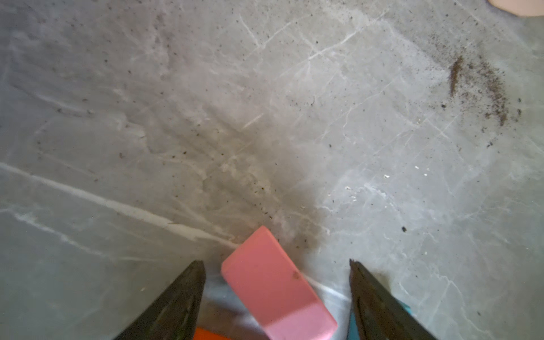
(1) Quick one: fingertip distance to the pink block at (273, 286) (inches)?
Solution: The gap from the gripper tips to the pink block at (273, 286) is around 0.4 inches.
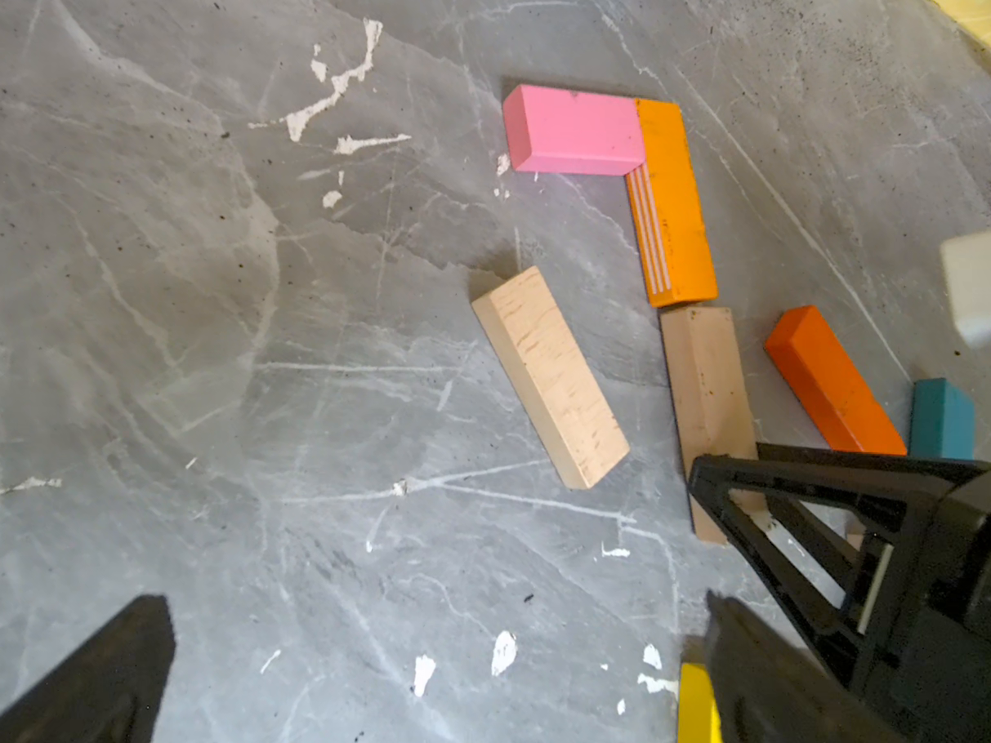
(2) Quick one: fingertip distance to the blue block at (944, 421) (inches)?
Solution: The gap from the gripper tips to the blue block at (944, 421) is around 13.4 inches.
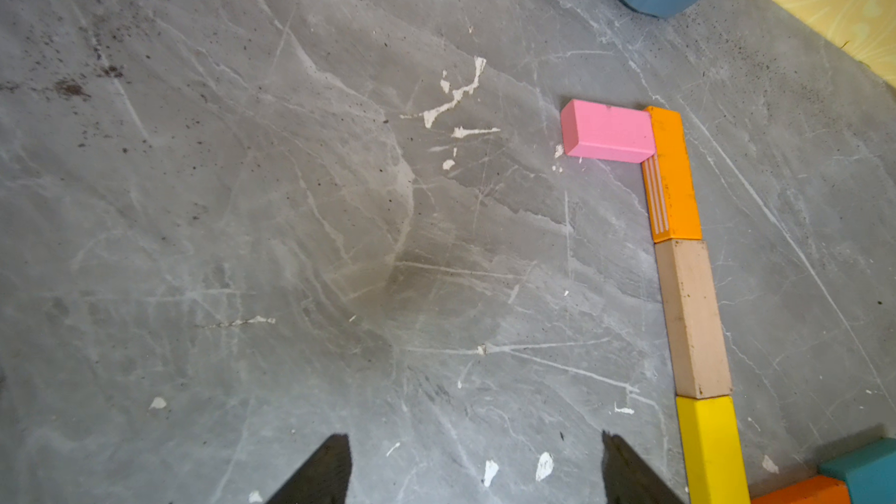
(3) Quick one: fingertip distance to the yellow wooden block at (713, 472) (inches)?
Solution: The gap from the gripper tips to the yellow wooden block at (713, 472) is around 6.8 inches.
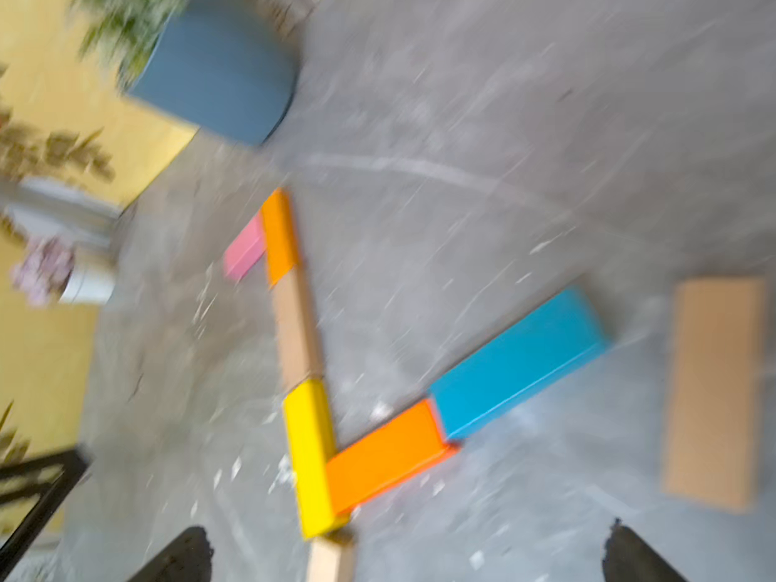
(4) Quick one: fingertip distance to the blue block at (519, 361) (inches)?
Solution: The gap from the gripper tips to the blue block at (519, 361) is around 4.9 inches.
